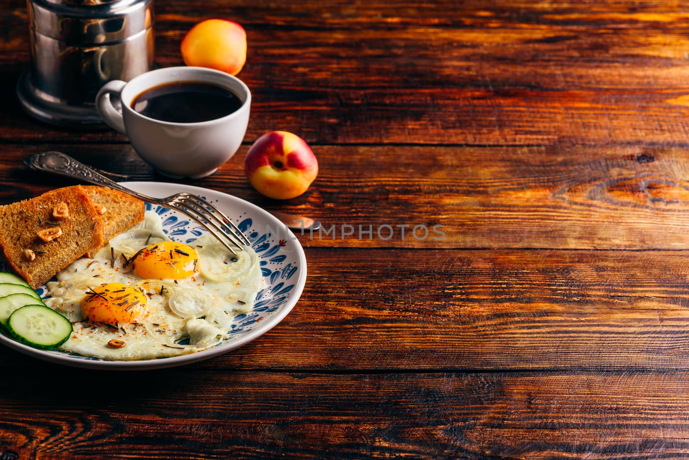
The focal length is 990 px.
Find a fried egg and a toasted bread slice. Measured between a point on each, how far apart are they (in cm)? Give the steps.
Fried egg: pixel (154, 294), depth: about 68.2 cm
Toasted bread slice: pixel (114, 211), depth: about 73.6 cm
Offset across the image: about 7.1 cm
Depth offset = 73.6 - 68.2 = 5.4 cm
Straight-line distance = sqrt(offset across the image^2 + depth offset^2) = sqrt(7.1^2 + 5.4^2) = 8.9 cm
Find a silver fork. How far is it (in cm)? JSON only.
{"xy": [173, 201], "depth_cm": 75.5}
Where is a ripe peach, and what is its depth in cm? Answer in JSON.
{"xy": [280, 165], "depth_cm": 80.8}
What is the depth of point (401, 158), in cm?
87.9
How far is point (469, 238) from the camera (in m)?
0.792
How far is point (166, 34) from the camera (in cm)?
104.9
